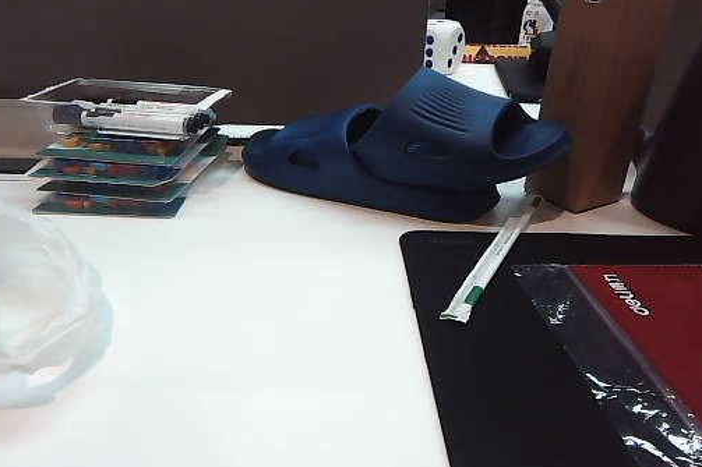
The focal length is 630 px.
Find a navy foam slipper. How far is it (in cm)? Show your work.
Pixel: (429, 156)
Edge pixels: (393, 210), (421, 68)
Apparent size = sqrt((421 - 393)**2 + (210 - 68)**2) = 145 px
Physical size ~ 13.0 cm
Depth = focal length * physical size / apparent size = 630 * 13.0 / 145 = 56.5 cm
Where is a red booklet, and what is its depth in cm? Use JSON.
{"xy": [692, 319], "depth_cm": 42.1}
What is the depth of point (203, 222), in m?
0.57
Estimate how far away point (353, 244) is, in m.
0.53
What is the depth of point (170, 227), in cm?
55.4
